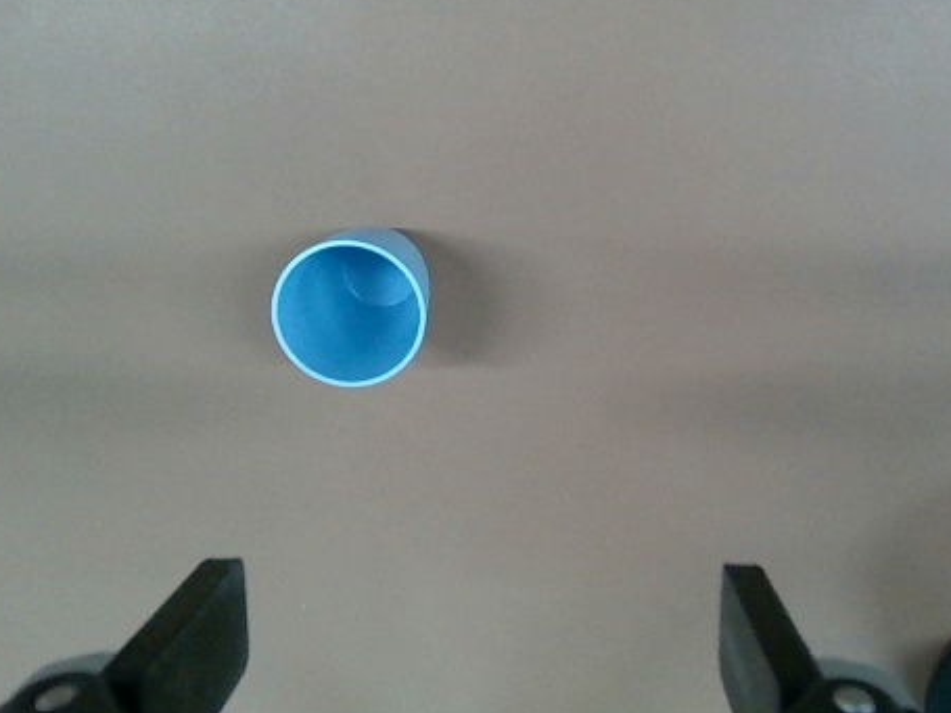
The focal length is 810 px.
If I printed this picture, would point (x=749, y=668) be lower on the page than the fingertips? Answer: yes
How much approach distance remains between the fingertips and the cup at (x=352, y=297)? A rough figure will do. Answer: 0.35 m
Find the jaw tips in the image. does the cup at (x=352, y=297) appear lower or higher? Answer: higher
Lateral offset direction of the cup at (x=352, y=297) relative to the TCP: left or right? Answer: left
